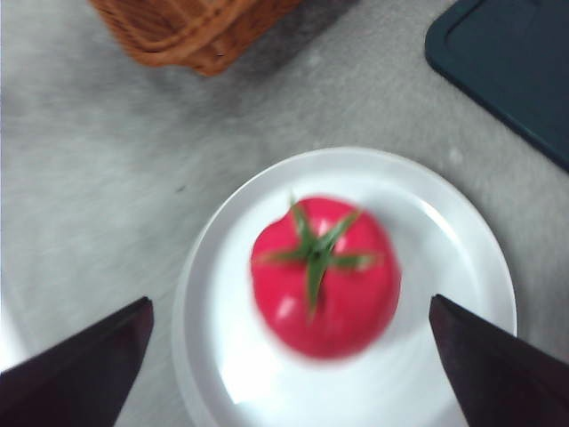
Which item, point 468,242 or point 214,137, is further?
point 214,137

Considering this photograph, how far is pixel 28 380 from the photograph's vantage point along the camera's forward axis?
77mm

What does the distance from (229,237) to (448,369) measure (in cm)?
17.5

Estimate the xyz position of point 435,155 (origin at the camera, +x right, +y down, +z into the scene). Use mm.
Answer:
(89, -36, 251)

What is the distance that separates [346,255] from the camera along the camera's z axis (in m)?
0.180

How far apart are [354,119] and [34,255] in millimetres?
263

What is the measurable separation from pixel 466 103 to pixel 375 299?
0.496 ft

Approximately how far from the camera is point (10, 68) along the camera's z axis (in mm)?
389

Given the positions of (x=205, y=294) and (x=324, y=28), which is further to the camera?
(x=324, y=28)

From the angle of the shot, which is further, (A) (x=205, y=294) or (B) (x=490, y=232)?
(A) (x=205, y=294)

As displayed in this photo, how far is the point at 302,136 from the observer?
280 millimetres

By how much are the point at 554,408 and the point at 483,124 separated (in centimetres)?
21.1

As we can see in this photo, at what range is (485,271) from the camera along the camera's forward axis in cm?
21.5

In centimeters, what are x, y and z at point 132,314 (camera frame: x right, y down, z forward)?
(-4.3, 2.8, 10.9)

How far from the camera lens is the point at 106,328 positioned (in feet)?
0.328

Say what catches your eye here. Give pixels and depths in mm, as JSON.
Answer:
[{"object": "tomato", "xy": [324, 277], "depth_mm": 180}]

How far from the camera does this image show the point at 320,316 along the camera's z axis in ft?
0.583

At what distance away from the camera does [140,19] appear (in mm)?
301
